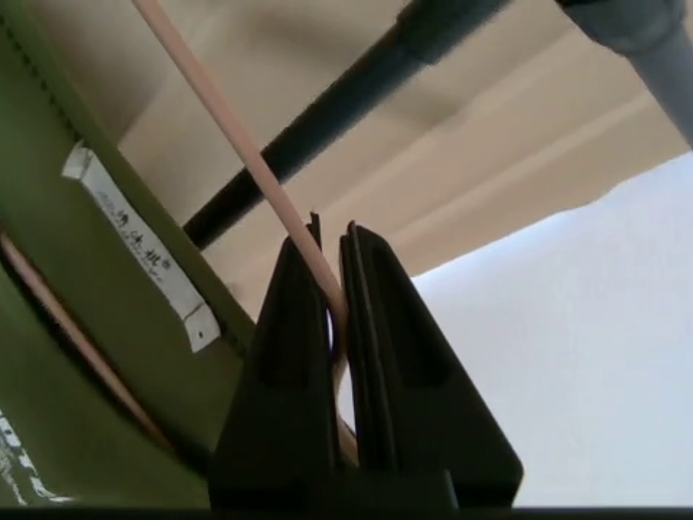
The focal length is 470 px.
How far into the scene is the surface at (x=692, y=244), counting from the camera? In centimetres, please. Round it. The camera is 75 centimetres from the surface at (x=692, y=244).
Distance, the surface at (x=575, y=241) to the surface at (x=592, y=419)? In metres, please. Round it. About 0.31 metres apart.
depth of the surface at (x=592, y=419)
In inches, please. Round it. Around 33 inches.
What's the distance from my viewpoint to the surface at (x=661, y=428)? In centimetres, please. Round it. That's 78 centimetres.
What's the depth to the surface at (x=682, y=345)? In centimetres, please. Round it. The surface at (x=682, y=345) sits about 77 centimetres away.
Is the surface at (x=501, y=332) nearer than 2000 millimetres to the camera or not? Yes.
